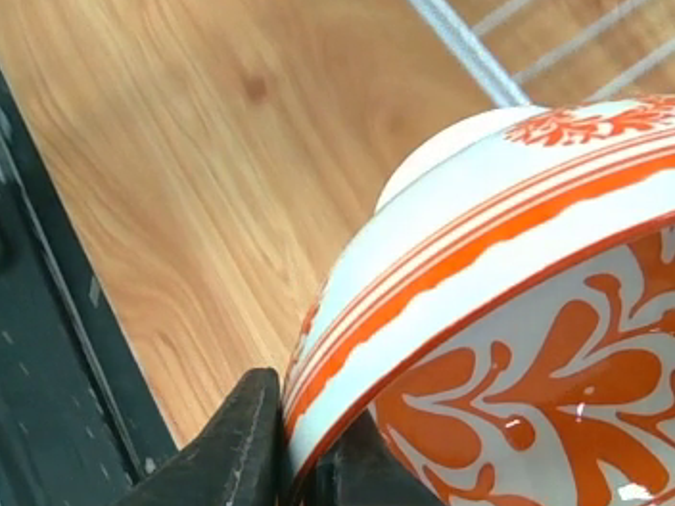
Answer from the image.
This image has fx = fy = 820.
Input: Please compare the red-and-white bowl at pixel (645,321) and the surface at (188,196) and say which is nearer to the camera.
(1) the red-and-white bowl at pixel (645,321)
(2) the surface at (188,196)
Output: (1)
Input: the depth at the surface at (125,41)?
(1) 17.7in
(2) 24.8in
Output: (1)
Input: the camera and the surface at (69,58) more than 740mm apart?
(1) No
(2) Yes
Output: (1)
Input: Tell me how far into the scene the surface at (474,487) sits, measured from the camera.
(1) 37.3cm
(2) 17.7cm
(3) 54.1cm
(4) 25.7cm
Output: (2)
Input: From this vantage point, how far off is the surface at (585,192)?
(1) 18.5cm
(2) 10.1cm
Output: (2)
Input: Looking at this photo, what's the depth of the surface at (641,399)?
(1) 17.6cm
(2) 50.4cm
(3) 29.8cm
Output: (1)
